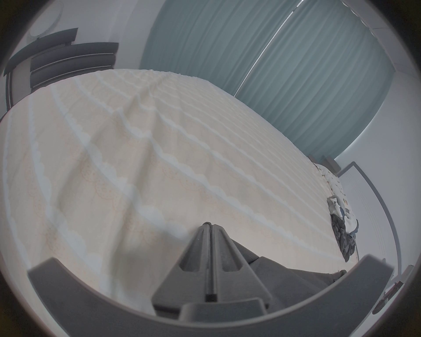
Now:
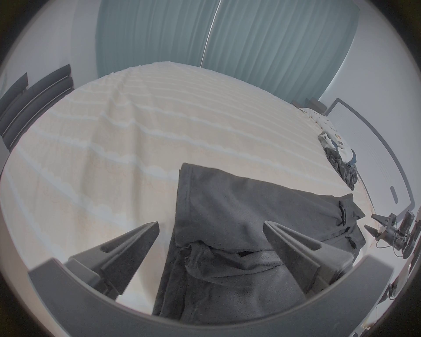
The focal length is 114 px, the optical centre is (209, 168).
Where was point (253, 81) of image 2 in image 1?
[278, 126]
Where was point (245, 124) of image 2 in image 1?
[266, 176]
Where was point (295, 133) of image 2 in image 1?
[309, 193]
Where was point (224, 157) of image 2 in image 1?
[238, 216]
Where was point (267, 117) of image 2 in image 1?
[287, 170]
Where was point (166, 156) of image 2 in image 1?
[172, 198]
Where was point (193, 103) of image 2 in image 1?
[221, 135]
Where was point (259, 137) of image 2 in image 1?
[277, 195]
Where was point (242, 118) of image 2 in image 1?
[264, 167]
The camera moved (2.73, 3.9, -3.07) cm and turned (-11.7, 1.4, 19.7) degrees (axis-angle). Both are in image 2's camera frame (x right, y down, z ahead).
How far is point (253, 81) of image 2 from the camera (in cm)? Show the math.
In image 1: (278, 126)
Lens distortion: too large to triangulate
Depth by eye ≈ 114.9 cm
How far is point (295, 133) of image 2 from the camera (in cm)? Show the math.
In image 1: (309, 193)
Lens distortion: too large to triangulate
Depth by eye ≈ 41.0 cm
